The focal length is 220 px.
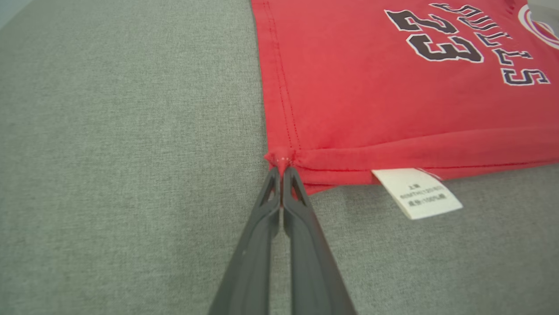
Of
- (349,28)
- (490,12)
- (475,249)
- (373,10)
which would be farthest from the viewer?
(490,12)

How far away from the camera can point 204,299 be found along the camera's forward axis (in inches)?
3.95

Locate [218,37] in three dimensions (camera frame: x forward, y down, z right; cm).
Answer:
(17.6, -10.1, -5.2)

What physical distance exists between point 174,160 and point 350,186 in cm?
10.3

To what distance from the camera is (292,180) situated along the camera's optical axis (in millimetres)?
92

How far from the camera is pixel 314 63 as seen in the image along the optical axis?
169 millimetres

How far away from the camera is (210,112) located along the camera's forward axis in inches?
5.45

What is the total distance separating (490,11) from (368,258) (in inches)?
13.82

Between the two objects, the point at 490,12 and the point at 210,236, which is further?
the point at 490,12

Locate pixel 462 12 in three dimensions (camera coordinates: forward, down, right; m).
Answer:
(0.239, -0.172, 0.218)

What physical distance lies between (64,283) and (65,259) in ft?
0.036

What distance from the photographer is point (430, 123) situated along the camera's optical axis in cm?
14.8

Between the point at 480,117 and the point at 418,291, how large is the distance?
134mm

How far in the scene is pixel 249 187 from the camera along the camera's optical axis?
12.1cm

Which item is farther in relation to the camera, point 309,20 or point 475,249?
point 309,20

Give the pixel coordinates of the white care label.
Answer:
(416, 193)

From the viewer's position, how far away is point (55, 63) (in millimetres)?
158

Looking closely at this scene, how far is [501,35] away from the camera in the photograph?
0.712ft
